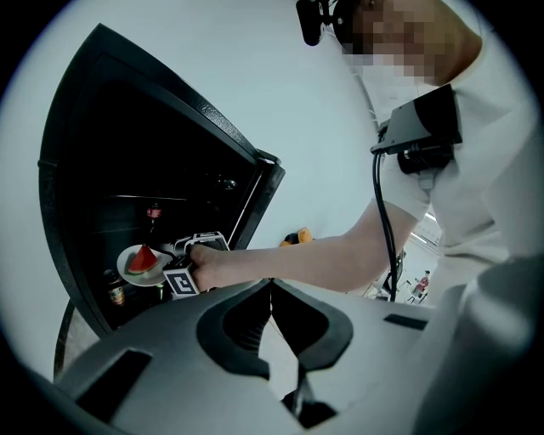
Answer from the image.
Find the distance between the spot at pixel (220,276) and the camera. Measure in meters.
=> I'd estimate 0.191 meters.
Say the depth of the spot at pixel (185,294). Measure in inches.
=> It's 6.8 inches away.
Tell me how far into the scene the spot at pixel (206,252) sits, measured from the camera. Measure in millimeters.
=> I'd say 214 millimeters.
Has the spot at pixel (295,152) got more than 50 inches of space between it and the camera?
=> No
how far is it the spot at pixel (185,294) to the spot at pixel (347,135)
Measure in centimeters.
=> About 172.6 centimeters apart.
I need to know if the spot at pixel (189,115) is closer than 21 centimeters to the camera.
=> Yes
